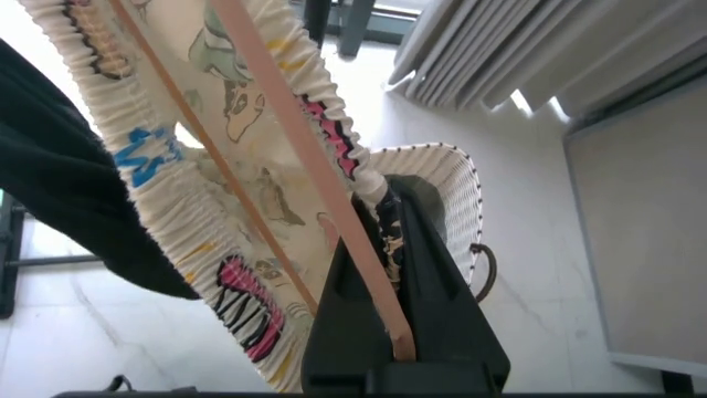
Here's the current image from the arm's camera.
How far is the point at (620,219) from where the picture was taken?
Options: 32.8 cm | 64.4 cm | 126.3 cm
126.3 cm
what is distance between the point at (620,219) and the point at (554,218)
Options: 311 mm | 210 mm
210 mm
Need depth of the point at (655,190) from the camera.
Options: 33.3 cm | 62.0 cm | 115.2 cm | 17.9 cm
115.2 cm
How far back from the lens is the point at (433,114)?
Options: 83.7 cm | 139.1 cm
139.1 cm
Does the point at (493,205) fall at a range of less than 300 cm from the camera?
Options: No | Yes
Yes
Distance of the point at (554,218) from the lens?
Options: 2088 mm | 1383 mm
1383 mm
